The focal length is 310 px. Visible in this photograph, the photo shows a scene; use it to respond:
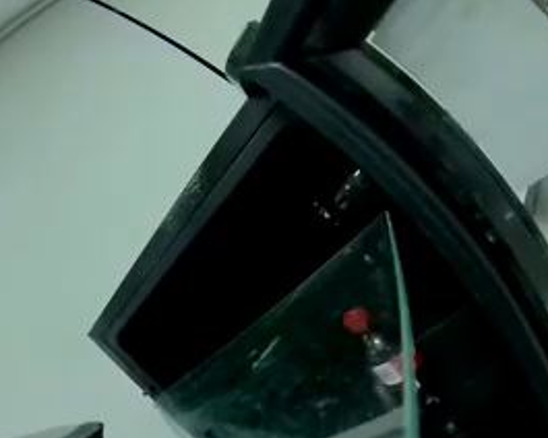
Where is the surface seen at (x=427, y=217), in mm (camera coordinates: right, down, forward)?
(72, -2, 152)

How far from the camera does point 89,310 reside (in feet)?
2.78

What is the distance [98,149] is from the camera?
102.8cm

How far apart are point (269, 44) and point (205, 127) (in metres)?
1.13

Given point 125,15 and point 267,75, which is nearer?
point 267,75

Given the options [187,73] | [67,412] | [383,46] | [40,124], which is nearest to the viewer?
[383,46]

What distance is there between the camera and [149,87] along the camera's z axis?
1184 mm

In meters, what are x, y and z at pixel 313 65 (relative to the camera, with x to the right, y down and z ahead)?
(0.021, -0.071, 0.146)

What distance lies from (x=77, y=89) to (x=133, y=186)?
528 mm

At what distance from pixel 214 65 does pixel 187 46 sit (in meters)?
0.16

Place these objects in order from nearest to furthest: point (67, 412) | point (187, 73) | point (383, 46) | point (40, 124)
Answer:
1. point (383, 46)
2. point (67, 412)
3. point (40, 124)
4. point (187, 73)

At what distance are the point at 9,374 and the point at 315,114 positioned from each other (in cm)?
114.8

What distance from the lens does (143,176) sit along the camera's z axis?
1052 mm

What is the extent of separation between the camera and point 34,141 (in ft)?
3.13

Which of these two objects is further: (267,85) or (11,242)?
(11,242)

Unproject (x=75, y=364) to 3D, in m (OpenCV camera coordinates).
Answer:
(-0.606, 0.466, 0.778)

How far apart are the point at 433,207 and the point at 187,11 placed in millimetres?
1678

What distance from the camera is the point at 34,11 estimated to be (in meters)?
1.13

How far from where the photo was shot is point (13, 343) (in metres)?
0.72

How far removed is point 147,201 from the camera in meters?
1.03

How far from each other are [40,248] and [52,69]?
832 millimetres

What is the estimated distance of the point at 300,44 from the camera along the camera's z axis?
13.9cm

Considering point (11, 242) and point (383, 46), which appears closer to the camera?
point (383, 46)
